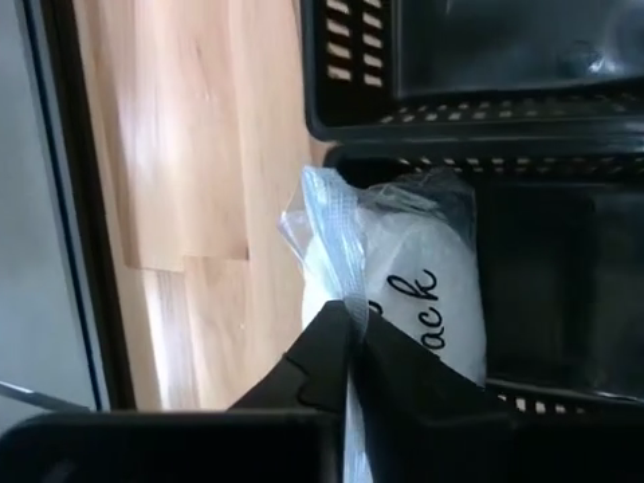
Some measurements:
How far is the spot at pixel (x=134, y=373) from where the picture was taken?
Around 10.8 in.

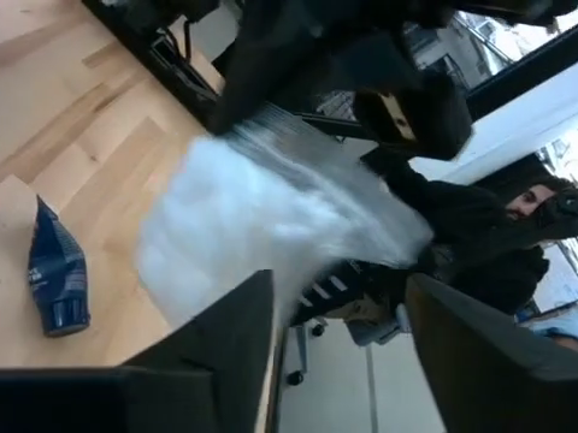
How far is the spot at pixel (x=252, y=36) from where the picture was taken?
Around 6.0 in.

